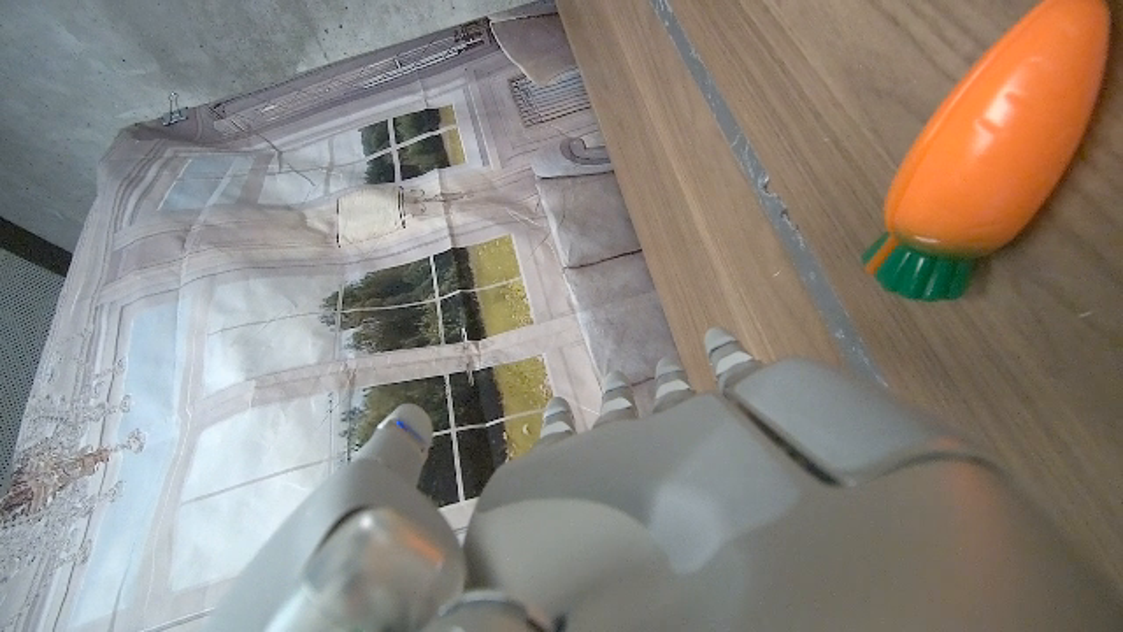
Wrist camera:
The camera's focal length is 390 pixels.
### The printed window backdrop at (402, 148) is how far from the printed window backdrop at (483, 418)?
approximately 0.527 meters

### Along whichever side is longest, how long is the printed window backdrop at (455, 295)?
approximately 0.248 meters

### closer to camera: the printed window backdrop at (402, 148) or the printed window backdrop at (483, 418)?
the printed window backdrop at (483, 418)

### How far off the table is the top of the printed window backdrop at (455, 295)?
approximately 0.427 meters

